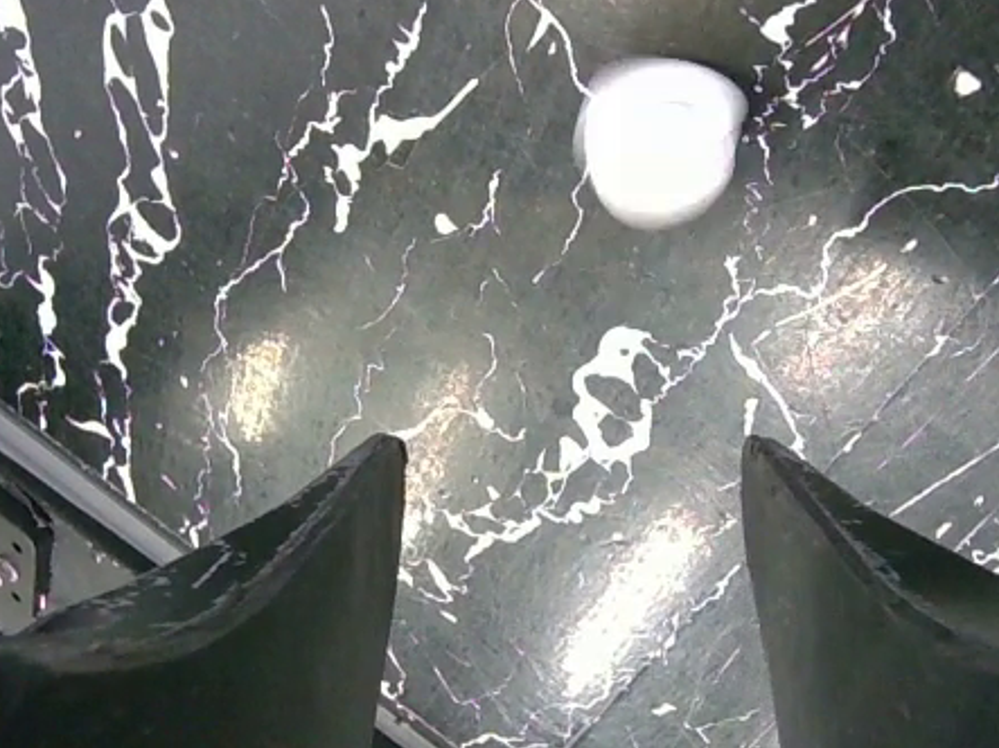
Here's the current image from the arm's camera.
is the white cap at 657,134 less than 7 centimetres across
A: Yes
B: No
=> A
The camera is staying still. Which way should the white cap at 657,134 move so it's centred from side to side in the photo?
A: left
B: right
=> A
